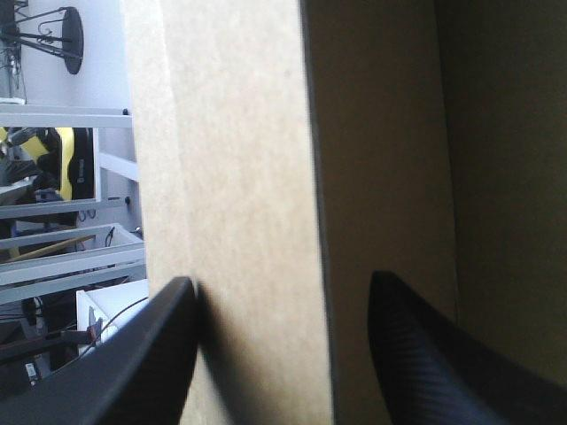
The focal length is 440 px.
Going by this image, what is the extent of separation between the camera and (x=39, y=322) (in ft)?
6.40

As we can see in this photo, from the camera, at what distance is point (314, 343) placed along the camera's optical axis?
87 millimetres

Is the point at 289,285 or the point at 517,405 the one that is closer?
the point at 517,405

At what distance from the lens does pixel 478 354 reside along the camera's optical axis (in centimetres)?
7.8

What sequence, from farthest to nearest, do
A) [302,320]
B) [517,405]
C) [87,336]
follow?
[87,336], [302,320], [517,405]

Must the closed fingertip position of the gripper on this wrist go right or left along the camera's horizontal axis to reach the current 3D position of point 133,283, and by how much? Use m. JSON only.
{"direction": "left", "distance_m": 0.603}

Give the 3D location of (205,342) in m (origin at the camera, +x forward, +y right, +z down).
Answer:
(0.119, -0.020, 0.041)

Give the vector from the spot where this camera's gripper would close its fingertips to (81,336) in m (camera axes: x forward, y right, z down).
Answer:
(1.504, -0.731, 0.504)

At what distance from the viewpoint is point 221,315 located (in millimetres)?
112

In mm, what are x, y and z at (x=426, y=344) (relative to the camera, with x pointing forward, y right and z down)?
(81, 27, 29)

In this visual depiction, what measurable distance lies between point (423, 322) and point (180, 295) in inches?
2.11

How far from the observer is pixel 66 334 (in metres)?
1.60

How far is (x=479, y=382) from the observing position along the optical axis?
0.07 meters

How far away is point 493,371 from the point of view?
7.2 cm

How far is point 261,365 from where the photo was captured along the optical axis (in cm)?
10.0

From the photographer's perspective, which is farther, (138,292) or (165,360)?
(138,292)

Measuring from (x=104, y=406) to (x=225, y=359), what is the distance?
0.171 feet

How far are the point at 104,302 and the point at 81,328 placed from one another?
175 mm

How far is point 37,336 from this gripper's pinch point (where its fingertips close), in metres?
1.79

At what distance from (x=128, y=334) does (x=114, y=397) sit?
0.02 m

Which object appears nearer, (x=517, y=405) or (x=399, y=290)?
(x=517, y=405)

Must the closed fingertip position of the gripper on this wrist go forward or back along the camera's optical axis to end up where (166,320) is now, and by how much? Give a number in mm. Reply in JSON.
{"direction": "back", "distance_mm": 28}

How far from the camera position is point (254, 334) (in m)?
0.10

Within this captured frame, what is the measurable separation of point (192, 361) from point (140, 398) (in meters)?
0.04

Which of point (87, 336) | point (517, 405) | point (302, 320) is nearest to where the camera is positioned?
point (517, 405)

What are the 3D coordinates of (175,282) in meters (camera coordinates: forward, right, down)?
(0.109, -0.026, 0.023)
